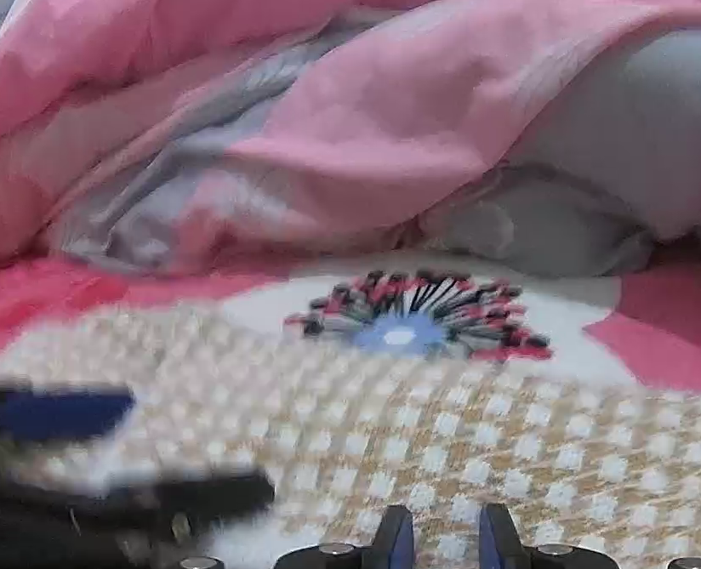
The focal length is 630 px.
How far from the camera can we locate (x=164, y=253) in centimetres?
41.2

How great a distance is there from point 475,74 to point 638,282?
138mm

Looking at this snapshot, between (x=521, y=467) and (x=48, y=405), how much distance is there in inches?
6.15

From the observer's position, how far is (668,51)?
0.751 feet

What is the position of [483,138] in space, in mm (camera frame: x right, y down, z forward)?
(65, -74, 310)

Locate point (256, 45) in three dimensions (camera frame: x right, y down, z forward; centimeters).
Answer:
(-6.5, -15.7, 39.6)

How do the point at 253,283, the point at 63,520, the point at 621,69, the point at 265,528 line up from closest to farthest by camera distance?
the point at 63,520, the point at 265,528, the point at 621,69, the point at 253,283

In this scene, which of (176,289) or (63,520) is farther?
(176,289)

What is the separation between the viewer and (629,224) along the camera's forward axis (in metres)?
0.323

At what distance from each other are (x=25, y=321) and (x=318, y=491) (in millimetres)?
330

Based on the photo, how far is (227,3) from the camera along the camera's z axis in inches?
14.99

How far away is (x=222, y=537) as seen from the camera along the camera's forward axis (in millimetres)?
151

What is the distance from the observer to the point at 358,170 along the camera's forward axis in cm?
33.9

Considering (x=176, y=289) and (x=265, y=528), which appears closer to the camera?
(x=265, y=528)

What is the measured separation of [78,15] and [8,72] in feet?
0.225

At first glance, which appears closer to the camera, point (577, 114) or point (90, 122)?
point (577, 114)

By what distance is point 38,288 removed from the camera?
0.438m

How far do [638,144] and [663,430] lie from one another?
15.6 centimetres

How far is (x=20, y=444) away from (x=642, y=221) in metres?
0.309

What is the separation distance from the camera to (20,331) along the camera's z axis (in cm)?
38.5

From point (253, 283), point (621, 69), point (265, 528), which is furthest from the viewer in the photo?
point (253, 283)

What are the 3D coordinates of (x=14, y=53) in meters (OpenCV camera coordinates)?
(-0.247, -0.172, 0.393)

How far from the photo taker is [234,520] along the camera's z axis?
6.02 inches
